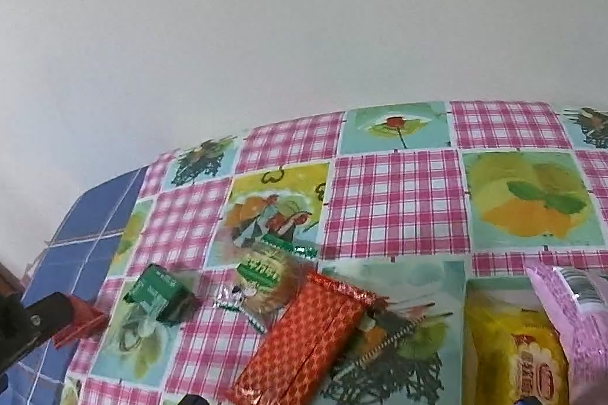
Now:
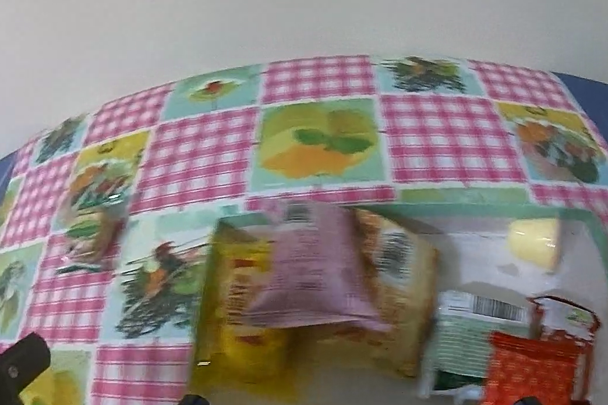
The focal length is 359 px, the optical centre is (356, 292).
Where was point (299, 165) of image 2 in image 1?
[523, 222]
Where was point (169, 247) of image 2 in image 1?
[386, 302]
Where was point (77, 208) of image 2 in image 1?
[241, 243]
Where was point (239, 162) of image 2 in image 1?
[454, 212]
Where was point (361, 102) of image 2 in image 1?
[560, 156]
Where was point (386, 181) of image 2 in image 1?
[606, 247]
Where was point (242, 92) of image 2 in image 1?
[432, 131]
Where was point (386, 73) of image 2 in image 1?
[573, 126]
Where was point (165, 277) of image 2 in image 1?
[386, 339]
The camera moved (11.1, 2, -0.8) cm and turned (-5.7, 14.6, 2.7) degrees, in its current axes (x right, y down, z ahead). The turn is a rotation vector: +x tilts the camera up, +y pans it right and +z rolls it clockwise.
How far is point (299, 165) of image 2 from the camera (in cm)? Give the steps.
Same point in image 1: (523, 222)
Lens distortion: too large to triangulate
Depth ≈ 29.4 cm
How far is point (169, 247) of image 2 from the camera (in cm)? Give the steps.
Same point in image 1: (386, 302)
Lens distortion: too large to triangulate
Depth ≈ 27.0 cm
